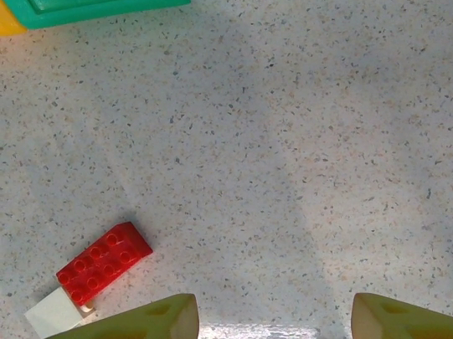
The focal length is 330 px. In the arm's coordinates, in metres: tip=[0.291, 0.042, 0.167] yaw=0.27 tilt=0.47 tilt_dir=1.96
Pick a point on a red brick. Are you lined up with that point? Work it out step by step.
Red brick: pixel (105, 263)
Where the gripper would land: (286, 235)
Error right in the picture ~ -0.135 m
Error up in the picture ~ -0.018 m
Picture right, in the arm's axes = (cos(yaw), sin(yaw)) = (cos(0.27), sin(0.27)) = (0.964, 0.267)
Picture up, in the arm's axes = (-sin(yaw), cos(yaw)) = (-0.267, 0.964)
Move = error right * picture right + error up * picture up = -0.135 * (0.964, 0.267) + (-0.018) * (-0.267, 0.964) = (-0.125, -0.053) m
New position = tip + move = (0.291, 0.042) + (-0.125, -0.053) = (0.166, -0.011) m
Distance to move = sqrt((-0.125)**2 + (-0.053)**2) = 0.136 m
Lined up (within 0.02 m)? 0.136 >= 0.02, so no
